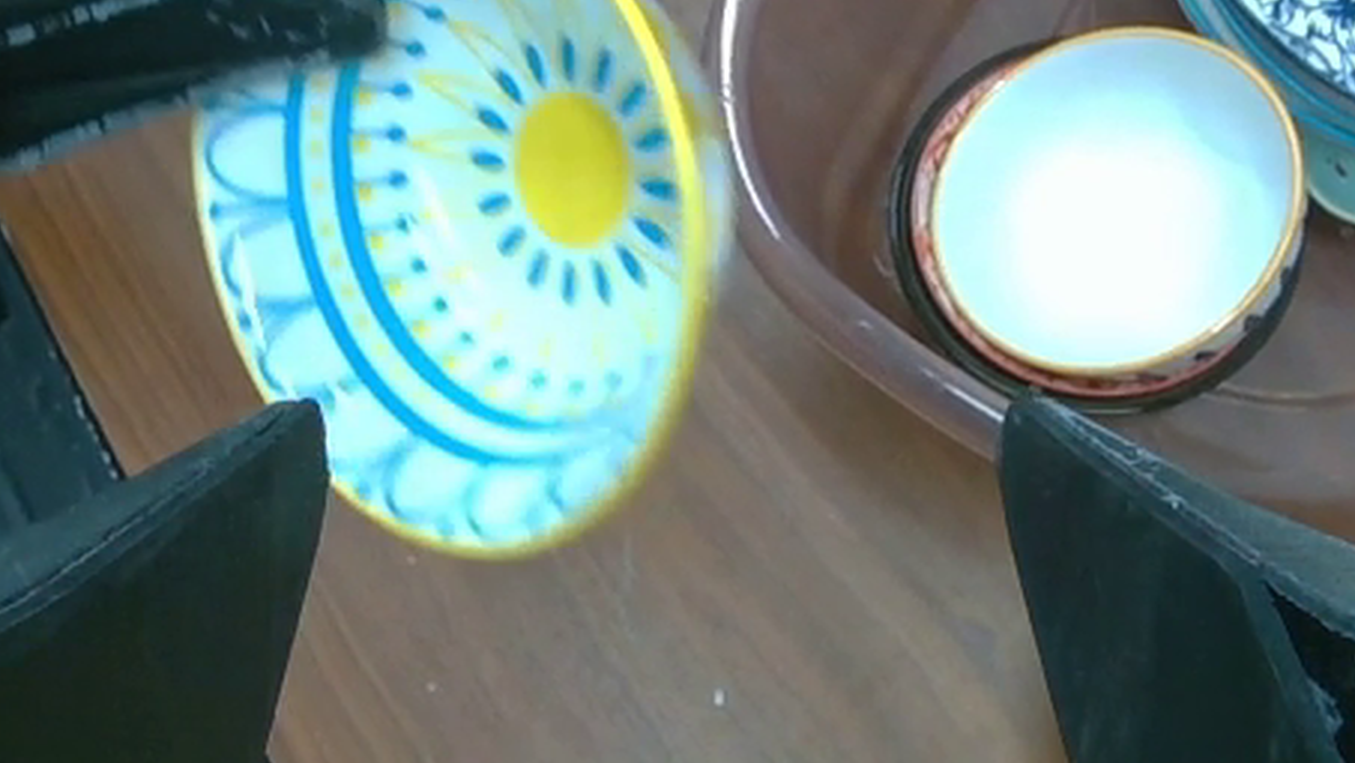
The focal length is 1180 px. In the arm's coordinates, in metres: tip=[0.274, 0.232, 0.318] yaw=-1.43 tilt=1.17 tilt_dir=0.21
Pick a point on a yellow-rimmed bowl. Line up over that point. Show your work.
Yellow-rimmed bowl: at (471, 228)
Where the gripper would land: (806, 554)
Gap right in the picture: about -0.055 m
Gap up in the picture: about 0.054 m
Picture right, in the arm's axes = (cos(yaw), sin(yaw)) = (cos(-1.43), sin(-1.43)) = (0.140, -0.990)
Picture up, in the arm's axes = (-sin(yaw), cos(yaw)) = (0.990, 0.140)
Move = gap right * picture right + gap up * picture up = -0.055 * (0.140, -0.990) + 0.054 * (0.990, 0.140) = (0.046, 0.062) m
New position = tip + move = (0.274, 0.232) + (0.046, 0.062) = (0.320, 0.294) m
Length of the move = sqrt(0.046^2 + 0.062^2) = 0.077 m
Lined up before the move (within 0.02 m)? 0.077 >= 0.02, so no
